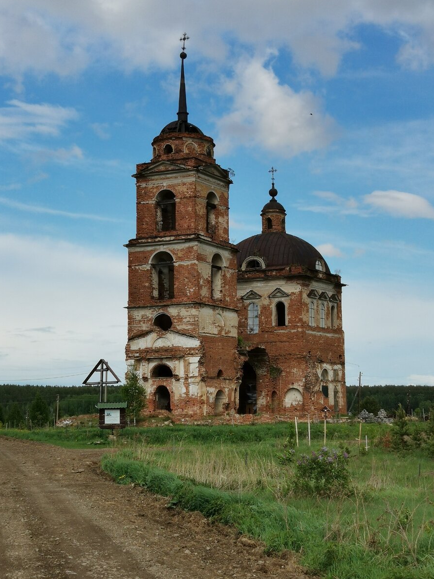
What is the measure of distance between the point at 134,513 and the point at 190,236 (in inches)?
1110

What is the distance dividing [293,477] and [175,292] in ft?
87.1

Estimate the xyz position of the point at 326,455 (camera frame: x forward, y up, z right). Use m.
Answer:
(15.08, -3.26, 2.15)

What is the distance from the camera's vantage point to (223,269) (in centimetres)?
4372

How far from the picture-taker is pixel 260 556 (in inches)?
421

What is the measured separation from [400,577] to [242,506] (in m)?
4.14

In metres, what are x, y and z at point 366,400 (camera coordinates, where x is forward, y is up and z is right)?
(67.97, -9.85, 13.23)

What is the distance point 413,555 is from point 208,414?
30805mm

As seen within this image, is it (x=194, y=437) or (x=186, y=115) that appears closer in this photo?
(x=194, y=437)

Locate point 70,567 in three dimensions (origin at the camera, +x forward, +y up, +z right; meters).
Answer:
(9.90, -3.59, -1.89)

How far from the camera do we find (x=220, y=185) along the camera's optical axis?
4404 cm

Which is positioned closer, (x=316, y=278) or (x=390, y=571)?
(x=390, y=571)

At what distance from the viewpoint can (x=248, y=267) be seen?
5128cm

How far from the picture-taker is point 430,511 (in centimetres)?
1308

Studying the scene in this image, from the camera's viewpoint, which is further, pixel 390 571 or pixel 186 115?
pixel 186 115

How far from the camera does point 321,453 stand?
15189 mm

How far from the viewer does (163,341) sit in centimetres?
4106

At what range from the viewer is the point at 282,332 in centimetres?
4865

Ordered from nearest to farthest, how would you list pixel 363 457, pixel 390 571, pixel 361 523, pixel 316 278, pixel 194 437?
pixel 390 571
pixel 361 523
pixel 363 457
pixel 194 437
pixel 316 278

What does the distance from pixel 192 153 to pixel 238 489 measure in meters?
30.5

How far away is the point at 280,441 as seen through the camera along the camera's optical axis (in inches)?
1112

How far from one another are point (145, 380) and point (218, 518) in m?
29.0

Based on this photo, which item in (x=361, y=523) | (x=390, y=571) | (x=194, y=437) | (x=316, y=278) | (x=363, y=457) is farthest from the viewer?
(x=316, y=278)
